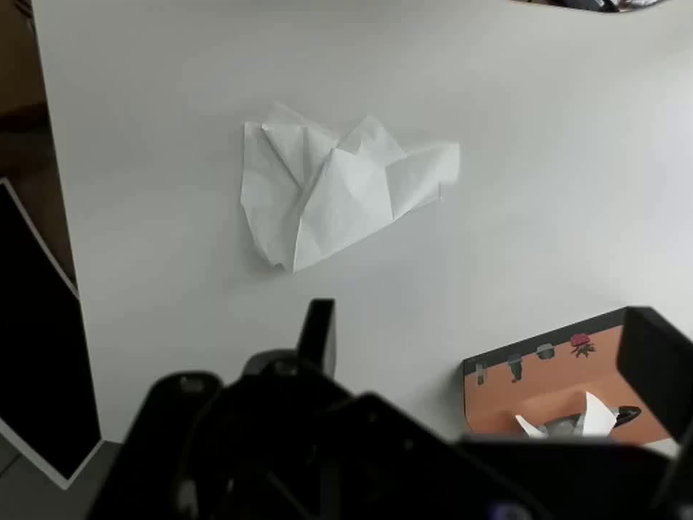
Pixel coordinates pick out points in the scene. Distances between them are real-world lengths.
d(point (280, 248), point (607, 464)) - 575 mm
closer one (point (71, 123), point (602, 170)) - Point (602, 170)
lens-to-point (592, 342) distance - 654 mm
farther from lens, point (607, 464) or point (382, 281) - Point (382, 281)
